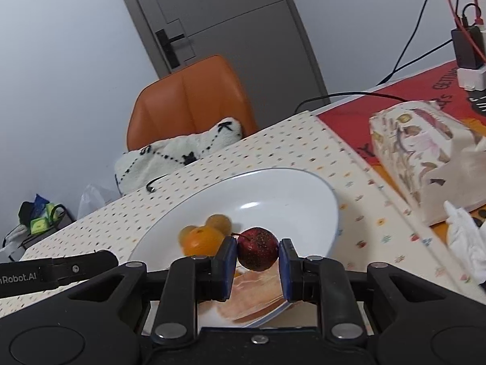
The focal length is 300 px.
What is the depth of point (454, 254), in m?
0.176
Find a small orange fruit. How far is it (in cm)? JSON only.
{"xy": [202, 239], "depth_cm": 26.0}
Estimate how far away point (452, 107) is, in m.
0.368
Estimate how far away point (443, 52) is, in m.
0.695
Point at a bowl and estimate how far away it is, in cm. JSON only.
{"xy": [292, 203], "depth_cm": 28.8}
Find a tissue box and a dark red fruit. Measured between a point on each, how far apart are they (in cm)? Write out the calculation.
Tissue box: at (437, 161), depth ≈ 19.6 cm
Dark red fruit: at (256, 243), depth ≈ 13.4 cm
Gap across the image ≈ 14.0 cm
Depth gap = 19.6 − 13.4 = 6.2 cm
Distance = √(gap across the image² + depth gap²) = √(14.0² + 6.2²) = 15.3 cm
